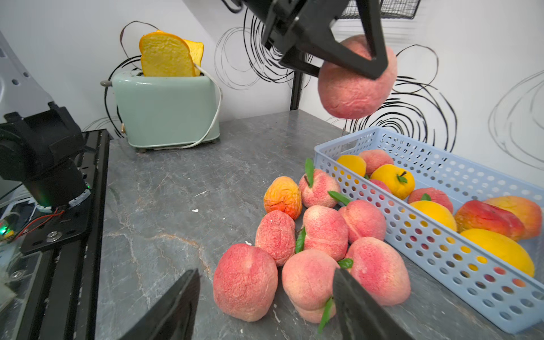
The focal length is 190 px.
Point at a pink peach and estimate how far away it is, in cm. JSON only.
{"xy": [246, 272], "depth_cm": 19.6}
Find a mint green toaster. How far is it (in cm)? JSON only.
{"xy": [169, 109], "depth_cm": 45.2}
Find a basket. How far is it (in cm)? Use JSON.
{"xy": [463, 177], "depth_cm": 38.9}
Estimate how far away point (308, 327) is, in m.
0.217
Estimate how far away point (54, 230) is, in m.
0.281
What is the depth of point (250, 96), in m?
0.782
